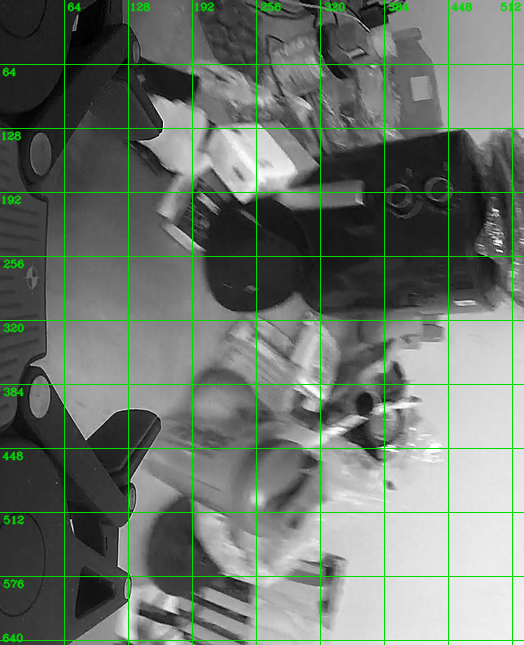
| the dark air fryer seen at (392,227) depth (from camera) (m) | 0.50 |
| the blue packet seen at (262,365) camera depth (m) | 0.53 |
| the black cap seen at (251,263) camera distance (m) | 0.48 |
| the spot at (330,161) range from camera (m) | 0.58 |
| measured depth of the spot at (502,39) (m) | 0.73 |
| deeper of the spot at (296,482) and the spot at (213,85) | spot at (213,85) |
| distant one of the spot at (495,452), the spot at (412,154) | spot at (495,452) |
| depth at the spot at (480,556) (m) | 0.68 |
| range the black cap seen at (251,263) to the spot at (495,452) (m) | 0.63 |
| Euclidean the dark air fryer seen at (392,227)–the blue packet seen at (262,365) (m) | 0.24 |
